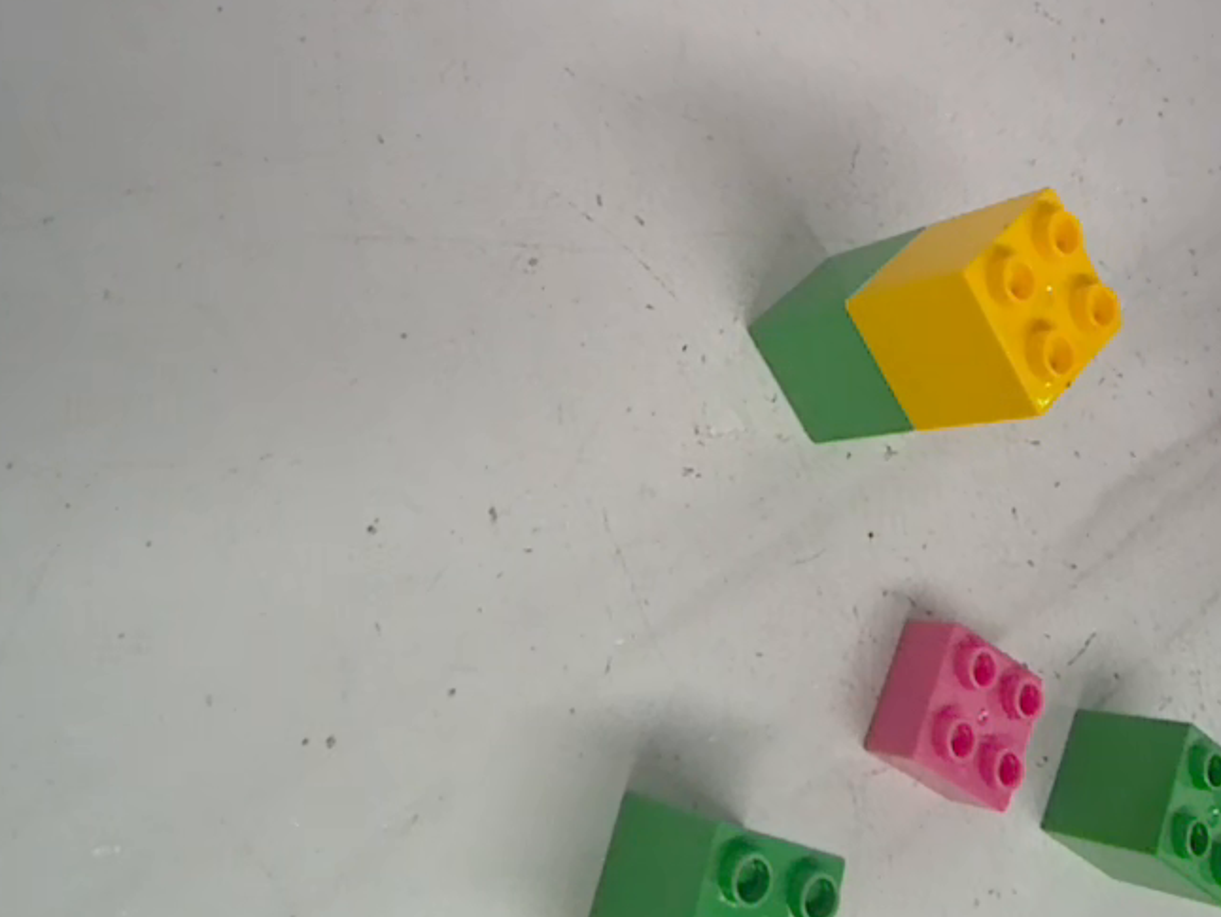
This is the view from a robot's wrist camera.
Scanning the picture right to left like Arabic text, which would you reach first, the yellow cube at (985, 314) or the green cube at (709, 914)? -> the yellow cube
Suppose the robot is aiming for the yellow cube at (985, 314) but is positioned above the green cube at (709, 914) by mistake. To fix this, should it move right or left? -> right
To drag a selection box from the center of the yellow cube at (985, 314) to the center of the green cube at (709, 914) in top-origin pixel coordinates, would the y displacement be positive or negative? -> positive
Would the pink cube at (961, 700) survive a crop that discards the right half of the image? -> no
